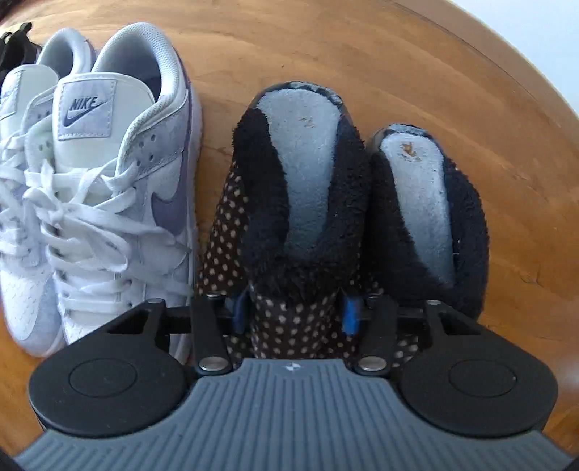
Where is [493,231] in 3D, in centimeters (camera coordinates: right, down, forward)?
(23.6, 0.6, 25.0)

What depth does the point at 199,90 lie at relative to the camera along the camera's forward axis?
220 mm

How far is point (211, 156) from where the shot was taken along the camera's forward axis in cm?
21.4

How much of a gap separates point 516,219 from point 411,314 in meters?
0.316

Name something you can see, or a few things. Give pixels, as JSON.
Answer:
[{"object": "white sneakers", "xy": [109, 174]}]

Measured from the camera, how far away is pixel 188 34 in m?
0.237

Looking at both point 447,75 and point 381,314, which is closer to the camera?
point 381,314

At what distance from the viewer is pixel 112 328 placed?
6.6cm

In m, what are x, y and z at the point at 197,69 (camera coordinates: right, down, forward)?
(-0.094, -0.157, 0.226)

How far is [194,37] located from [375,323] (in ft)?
1.055

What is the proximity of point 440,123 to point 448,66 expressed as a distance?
0.442ft

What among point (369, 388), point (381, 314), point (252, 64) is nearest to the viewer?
point (369, 388)

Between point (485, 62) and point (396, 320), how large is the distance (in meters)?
0.516

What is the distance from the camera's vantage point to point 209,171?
21.3 cm

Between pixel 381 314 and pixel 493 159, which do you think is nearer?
pixel 381 314

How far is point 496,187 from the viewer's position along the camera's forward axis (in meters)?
0.262

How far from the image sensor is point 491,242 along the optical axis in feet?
0.808

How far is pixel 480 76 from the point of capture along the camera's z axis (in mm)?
309
